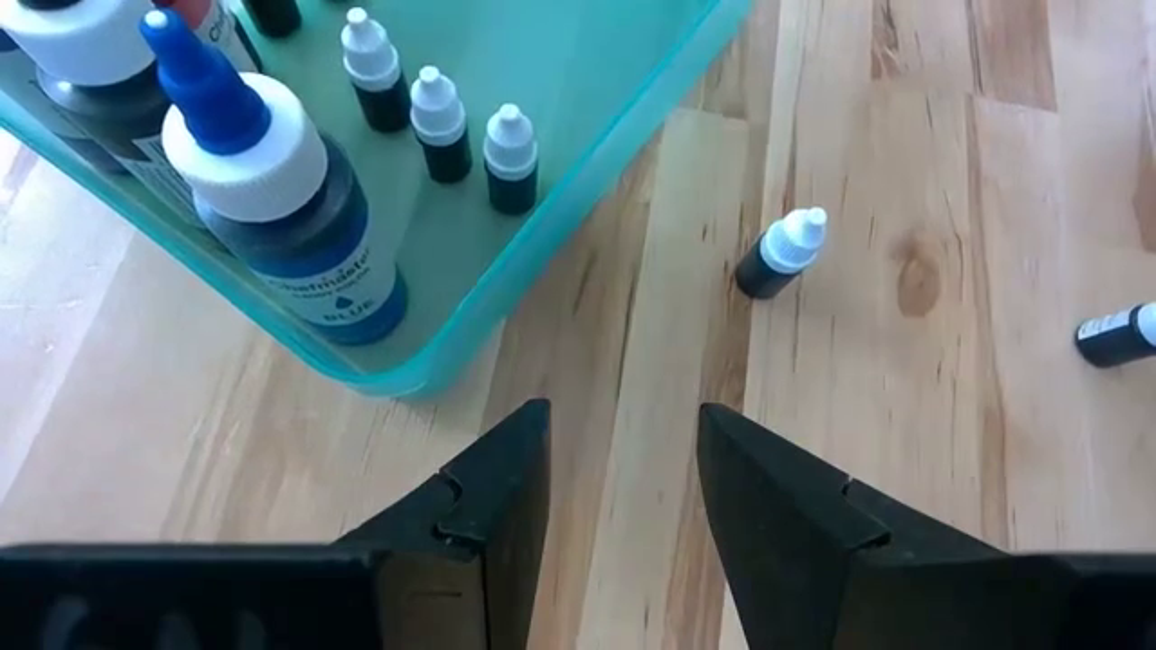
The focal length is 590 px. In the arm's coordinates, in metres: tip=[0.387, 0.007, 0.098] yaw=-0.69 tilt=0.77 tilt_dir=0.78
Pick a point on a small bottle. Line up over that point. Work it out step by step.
Small bottle: at (781, 255)
Going straight down, the gripper lands at: (588, 500)
Error right in the image ~ 0.061 m
Error up in the image ~ 0.074 m
Image right, in the arm's axes = (cos(yaw), sin(yaw)) = (cos(-0.69), sin(-0.69)) = (0.771, -0.637)
Image up, in the arm's axes = (-sin(yaw), cos(yaw)) = (0.637, 0.771)
Move = error right * image right + error up * image up = 0.061 * (0.771, -0.637) + 0.074 * (0.637, 0.771) = (0.094, 0.018) m
Target = tip + move = (0.387, 0.007) + (0.094, 0.018) = (0.481, 0.025) m
Distance to move = sqrt(0.094**2 + 0.018**2) = 0.096 m
Lined up to begin with (within 0.02 m)? 0.096 >= 0.02, so no
